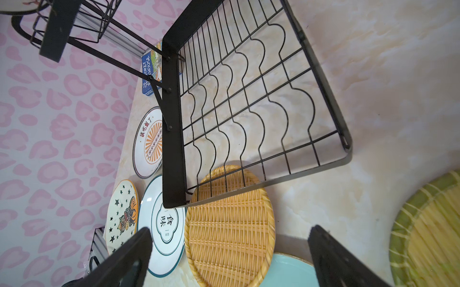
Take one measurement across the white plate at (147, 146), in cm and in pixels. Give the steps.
Physical span ≈ 19.8 cm
Edge pixels: (147, 112), (147, 177)
Span in pixels = 177 − 112 = 65 px
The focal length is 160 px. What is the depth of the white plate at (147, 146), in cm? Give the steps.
Depth = focal length × physical span ÷ span in pixels = 160 × 19.8 ÷ 65 = 48.7 cm
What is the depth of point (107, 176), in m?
0.678
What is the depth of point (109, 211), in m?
0.556
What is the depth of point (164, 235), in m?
0.382
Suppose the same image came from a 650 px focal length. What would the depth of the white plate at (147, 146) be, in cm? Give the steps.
Depth = focal length × physical span ÷ span in pixels = 650 × 19.8 ÷ 65 = 198.0 cm
